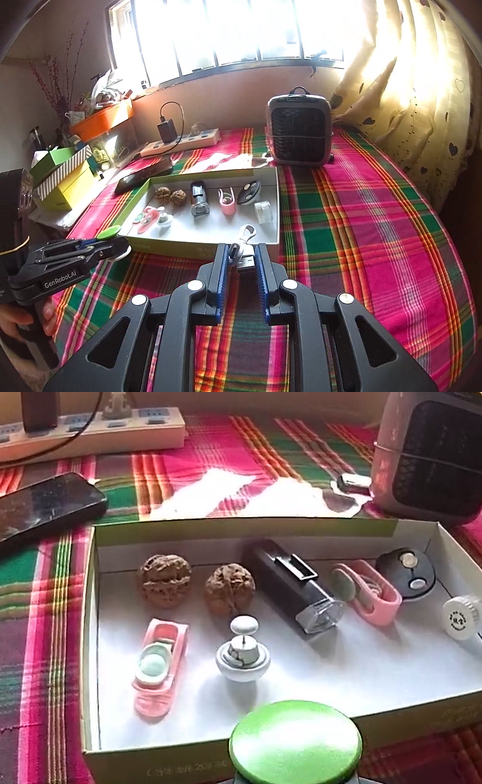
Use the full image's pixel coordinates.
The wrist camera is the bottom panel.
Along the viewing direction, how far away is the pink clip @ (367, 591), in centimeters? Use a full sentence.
Seen from the camera, the pink clip @ (367, 591) lies at a depth of 24.3 centimeters.

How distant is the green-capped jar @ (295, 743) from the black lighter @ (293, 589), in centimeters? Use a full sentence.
The Euclidean distance from the black lighter @ (293, 589) to the green-capped jar @ (295, 743) measures 13.9 centimeters.

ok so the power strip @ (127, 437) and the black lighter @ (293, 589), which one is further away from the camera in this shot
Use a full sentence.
Of the pair the power strip @ (127, 437) and the black lighter @ (293, 589), the one farther out is the power strip.

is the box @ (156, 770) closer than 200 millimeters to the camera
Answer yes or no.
Yes

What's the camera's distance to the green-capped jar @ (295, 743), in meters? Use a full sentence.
The camera sees the green-capped jar @ (295, 743) at a depth of 0.097 meters.

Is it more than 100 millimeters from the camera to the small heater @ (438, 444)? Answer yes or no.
Yes

